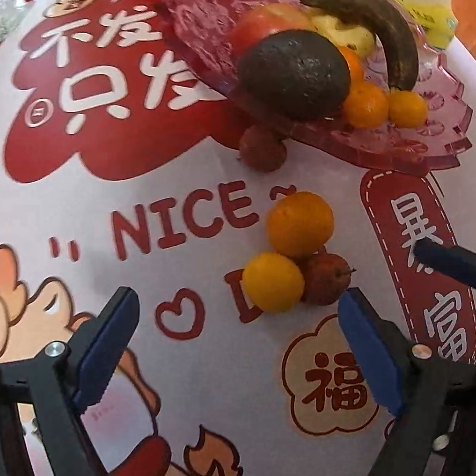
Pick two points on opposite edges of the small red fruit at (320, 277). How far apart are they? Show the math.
Actual span ~ 3.4 cm
Endpoints: (301, 299), (340, 256)
Span in the image = sqrt((340 - 301)**2 + (299 - 256)**2) = 58 px
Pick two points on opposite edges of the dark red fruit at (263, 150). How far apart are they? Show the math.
Actual span ~ 3.2 cm
Endpoints: (240, 139), (285, 160)
Span in the image = sqrt((285 - 240)**2 + (160 - 139)**2) = 50 px
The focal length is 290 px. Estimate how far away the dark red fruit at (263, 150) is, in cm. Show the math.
Depth = focal length * actual span / span in the image = 290 * 3.2 / 50 = 18.6 cm
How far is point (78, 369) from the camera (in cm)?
6.4
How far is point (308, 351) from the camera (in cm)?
16.2
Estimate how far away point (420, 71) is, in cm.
21.9
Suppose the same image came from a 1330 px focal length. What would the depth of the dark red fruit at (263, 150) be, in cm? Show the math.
Depth = focal length * actual span / span in the image = 1330 * 3.2 / 50 = 85.1 cm
